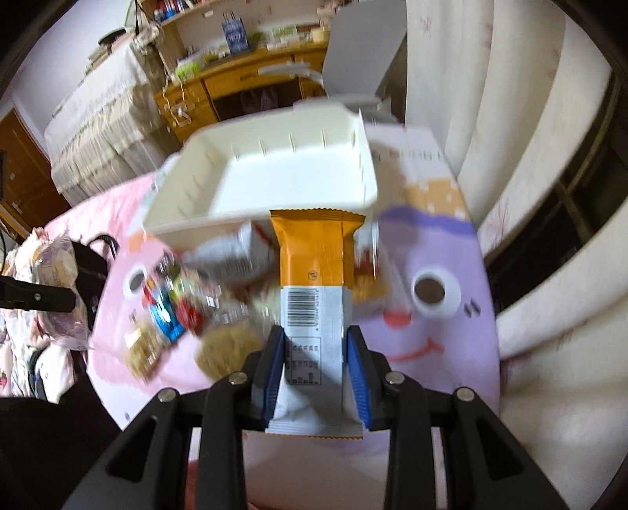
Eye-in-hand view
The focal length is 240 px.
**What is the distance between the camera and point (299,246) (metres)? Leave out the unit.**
0.126

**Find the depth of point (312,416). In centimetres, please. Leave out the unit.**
10.6

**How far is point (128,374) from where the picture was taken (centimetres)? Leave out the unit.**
26.8

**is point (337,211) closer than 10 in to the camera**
yes

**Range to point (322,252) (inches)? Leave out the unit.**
4.9

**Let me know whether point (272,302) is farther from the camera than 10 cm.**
yes

